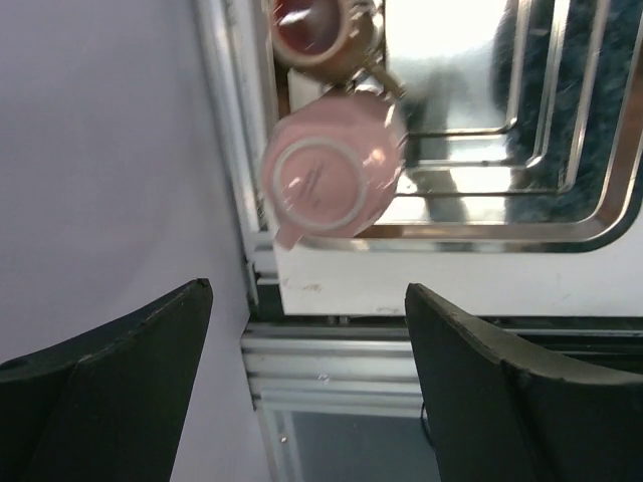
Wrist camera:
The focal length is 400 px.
camera range to the pink mug at (x=317, y=182) (cm) = 19.3
the metal tray at (x=563, y=227) minus the brown mug at (x=311, y=26) depth (cm) = 9.9
the spot at pixel (x=532, y=36) z distance from camera (cm) = 24.5
foreground pick, the spot at pixel (x=141, y=420) vs the spot at pixel (x=283, y=76) = spot at pixel (x=141, y=420)
the spot at pixel (x=94, y=397)/the spot at pixel (x=475, y=212) closer to camera = spot at pixel (x=94, y=397)
depth reading for the spot at pixel (x=65, y=436) (cm) = 6.8
